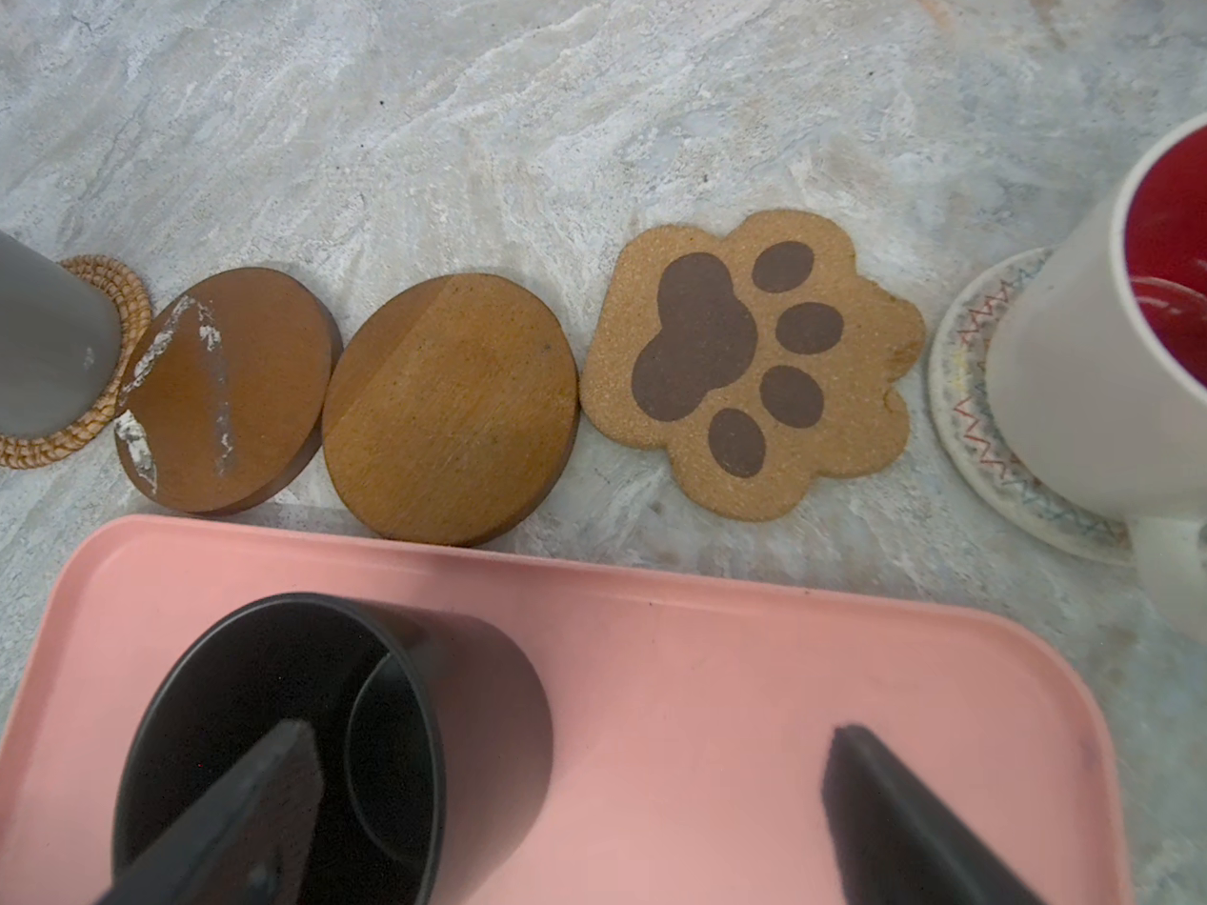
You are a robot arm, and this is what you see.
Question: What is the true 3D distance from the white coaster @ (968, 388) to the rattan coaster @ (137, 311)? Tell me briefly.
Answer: I'd say 368 millimeters.

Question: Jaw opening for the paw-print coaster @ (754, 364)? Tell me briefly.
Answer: 116 millimeters

